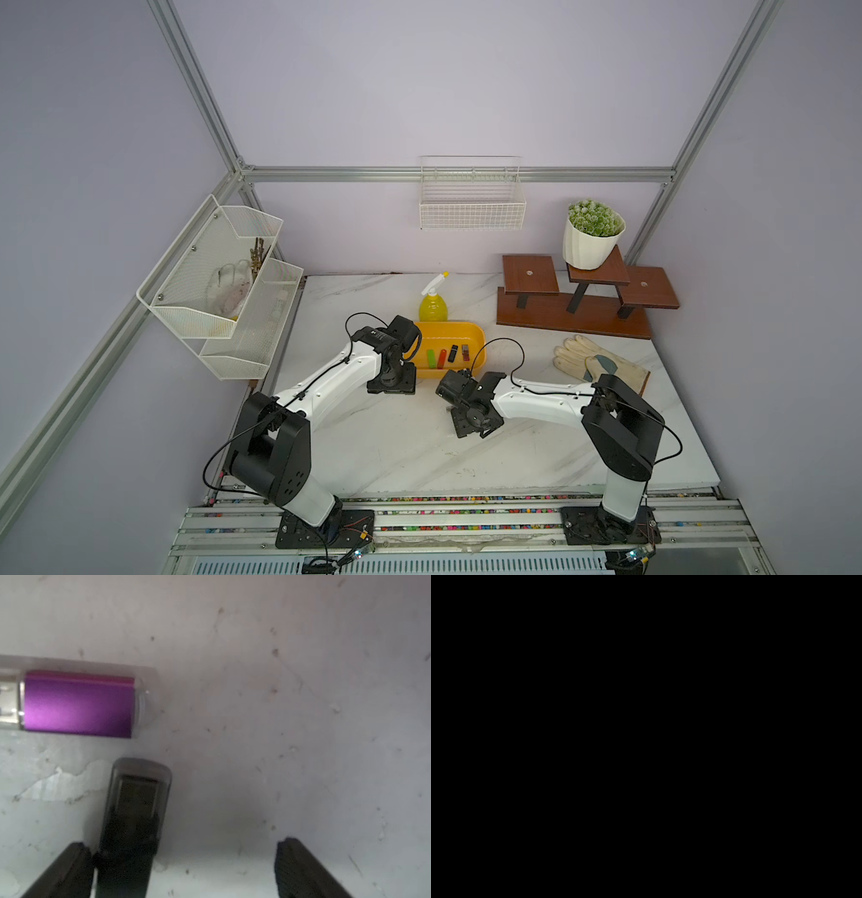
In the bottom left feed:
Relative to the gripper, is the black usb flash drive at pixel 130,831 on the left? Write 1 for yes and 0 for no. 1
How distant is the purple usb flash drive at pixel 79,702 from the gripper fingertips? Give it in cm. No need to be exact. 6 cm
